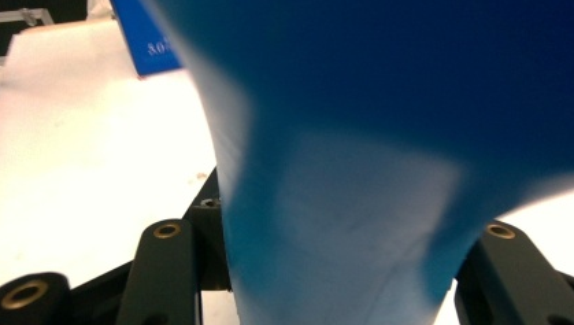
Query: Identify the one closer to the camera: the surface at [121, 192] or the surface at [178, 251]. Return JSON.
Result: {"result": "surface at [178, 251]"}
Query: Please report the distance between the lens and the surface at [152, 106]. In mm, please. Return JSON.
Result: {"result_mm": 311}
Query: What's the camera depth reading for the surface at [167, 178]? In mm, please. Return JSON.
Result: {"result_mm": 238}
Query: Estimate the distance that separates the surface at [121, 192] and the surface at [147, 148]. In mm, please. Return JSON.
Result: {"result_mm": 51}
Query: What's the depth to the surface at [147, 148]? In mm, please. Return JSON.
Result: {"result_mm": 263}
